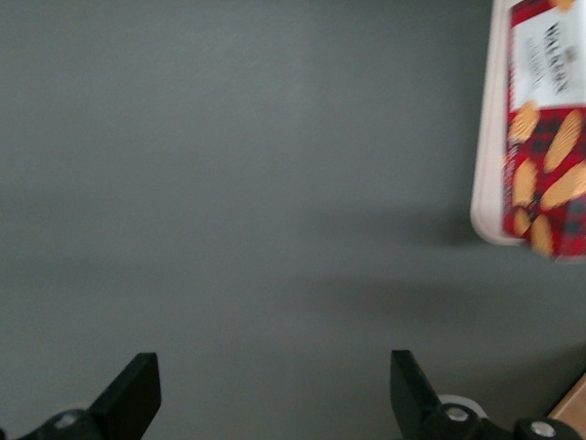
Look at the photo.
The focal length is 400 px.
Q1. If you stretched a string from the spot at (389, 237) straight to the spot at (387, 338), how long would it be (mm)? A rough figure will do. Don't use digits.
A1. One hundred twenty-one millimetres

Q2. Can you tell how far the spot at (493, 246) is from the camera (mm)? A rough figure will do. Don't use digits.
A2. Four hundred sixteen millimetres

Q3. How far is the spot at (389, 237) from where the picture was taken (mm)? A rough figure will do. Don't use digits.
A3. Four hundred twenty-four millimetres

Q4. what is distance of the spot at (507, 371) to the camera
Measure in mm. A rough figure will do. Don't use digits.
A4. Four hundred forty-six millimetres

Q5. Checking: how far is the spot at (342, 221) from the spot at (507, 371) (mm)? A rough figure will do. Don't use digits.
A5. Two hundred sixty-one millimetres

